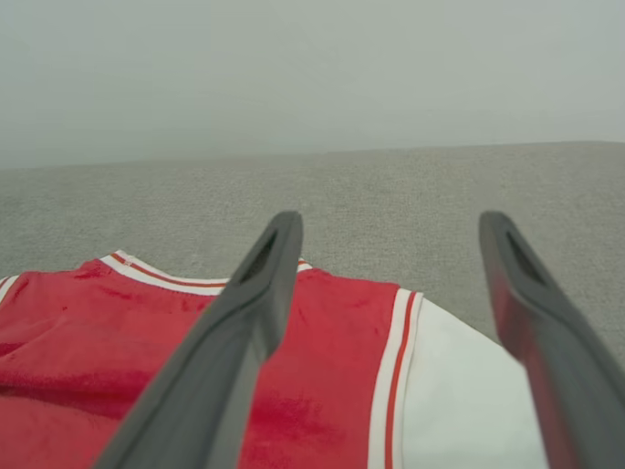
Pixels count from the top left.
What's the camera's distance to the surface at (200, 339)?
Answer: 7.8cm
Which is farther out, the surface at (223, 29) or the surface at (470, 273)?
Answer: The surface at (223, 29)
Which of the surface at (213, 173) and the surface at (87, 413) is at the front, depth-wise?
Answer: The surface at (87, 413)
